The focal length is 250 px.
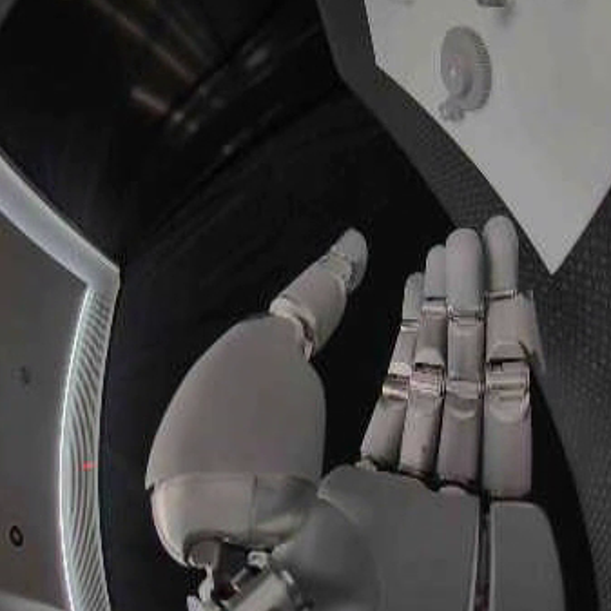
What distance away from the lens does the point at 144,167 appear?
4.842 feet

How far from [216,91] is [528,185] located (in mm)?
1747

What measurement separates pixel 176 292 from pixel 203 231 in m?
0.372

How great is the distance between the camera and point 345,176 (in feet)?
4.218

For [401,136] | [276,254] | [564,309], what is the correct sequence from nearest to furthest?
[564,309], [401,136], [276,254]

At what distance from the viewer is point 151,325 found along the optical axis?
156.0 centimetres

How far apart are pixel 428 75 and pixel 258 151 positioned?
67.34 inches

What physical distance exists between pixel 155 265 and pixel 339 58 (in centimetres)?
175.7

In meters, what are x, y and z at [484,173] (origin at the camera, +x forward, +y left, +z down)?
(0.192, -0.172, -0.110)

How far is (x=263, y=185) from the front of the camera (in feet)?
5.062

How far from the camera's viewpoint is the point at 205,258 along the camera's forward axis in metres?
1.529

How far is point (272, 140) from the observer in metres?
1.686

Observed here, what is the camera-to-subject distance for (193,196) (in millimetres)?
1833

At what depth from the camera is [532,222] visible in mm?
148

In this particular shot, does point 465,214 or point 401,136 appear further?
point 401,136

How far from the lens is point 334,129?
1.502 meters

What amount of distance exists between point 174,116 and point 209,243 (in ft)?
2.389

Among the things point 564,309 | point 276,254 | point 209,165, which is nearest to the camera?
point 564,309

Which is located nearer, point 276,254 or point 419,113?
point 419,113

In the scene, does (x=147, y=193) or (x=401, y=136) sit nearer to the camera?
(x=401, y=136)

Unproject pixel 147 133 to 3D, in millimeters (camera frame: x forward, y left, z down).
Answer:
(1346, 1055, -896)

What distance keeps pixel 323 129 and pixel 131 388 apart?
74.06 inches

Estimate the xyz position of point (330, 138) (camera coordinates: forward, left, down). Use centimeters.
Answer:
(148.3, -13.7, -86.3)
